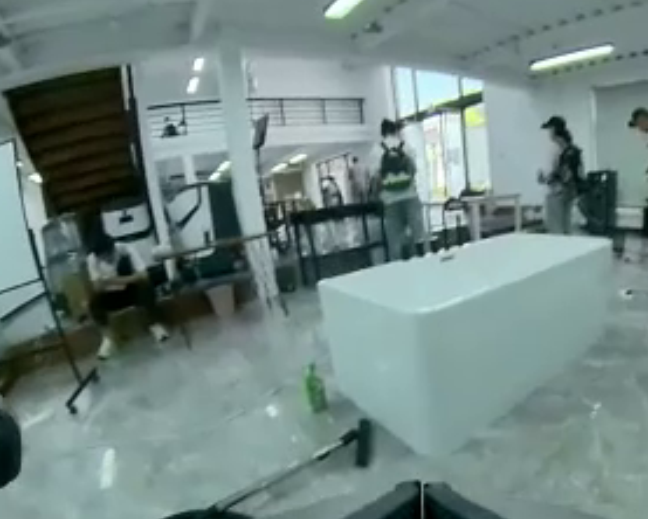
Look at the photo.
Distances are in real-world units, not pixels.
Operator: What's the distance between pixel (246, 393) and pixel (307, 398)?
Robot: About 0.39 m
Operator: Quick one: depth of pixel (635, 382)?
Robot: About 1.12 m
Operator: How far off is the white block at pixel (462, 326) from whoever took this picture?
Robot: About 1.05 m
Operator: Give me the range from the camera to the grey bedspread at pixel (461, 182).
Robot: Not in frame
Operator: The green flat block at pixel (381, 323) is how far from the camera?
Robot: Not visible
